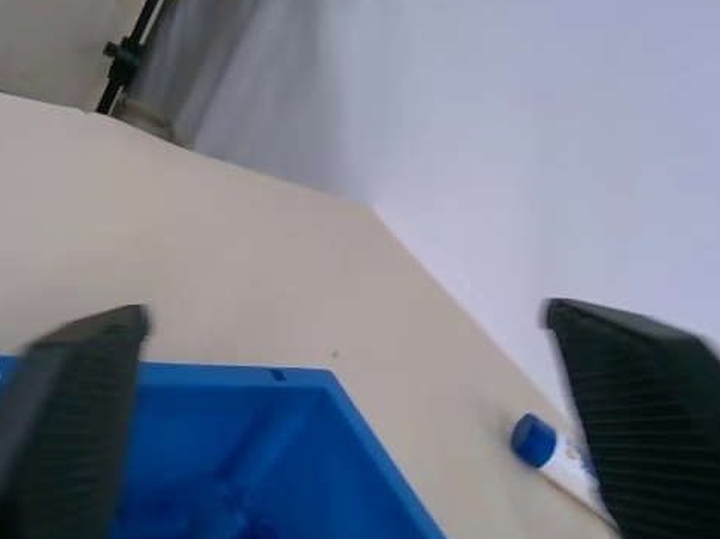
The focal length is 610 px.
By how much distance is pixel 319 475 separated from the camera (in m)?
0.242

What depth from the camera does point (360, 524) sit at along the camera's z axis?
0.748 feet

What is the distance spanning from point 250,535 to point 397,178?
25.68 inches

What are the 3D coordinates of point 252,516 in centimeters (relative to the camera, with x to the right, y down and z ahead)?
(-4.4, 10.0, 23.8)

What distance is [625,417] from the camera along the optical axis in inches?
3.19

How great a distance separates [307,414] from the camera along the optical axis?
9.68 inches

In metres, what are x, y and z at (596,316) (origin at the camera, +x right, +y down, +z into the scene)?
(0.034, 0.007, 0.090)

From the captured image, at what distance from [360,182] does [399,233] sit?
102 millimetres

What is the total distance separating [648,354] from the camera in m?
0.077

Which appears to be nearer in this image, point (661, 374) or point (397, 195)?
point (661, 374)

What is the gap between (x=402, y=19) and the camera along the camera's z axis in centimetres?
85.2

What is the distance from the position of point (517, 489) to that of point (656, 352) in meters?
0.411

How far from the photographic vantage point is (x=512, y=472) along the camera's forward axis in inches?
18.52

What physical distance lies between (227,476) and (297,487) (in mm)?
30

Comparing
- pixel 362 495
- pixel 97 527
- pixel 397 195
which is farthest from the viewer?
pixel 397 195

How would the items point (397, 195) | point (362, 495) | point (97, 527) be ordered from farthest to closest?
1. point (397, 195)
2. point (362, 495)
3. point (97, 527)

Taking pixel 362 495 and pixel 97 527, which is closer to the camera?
pixel 97 527

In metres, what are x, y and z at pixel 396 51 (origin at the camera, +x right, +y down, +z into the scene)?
(0.047, -0.300, 0.854)

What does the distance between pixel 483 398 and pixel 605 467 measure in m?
0.491

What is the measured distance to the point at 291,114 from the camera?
980 mm

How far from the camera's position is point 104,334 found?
79 millimetres

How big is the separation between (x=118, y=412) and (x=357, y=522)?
169mm
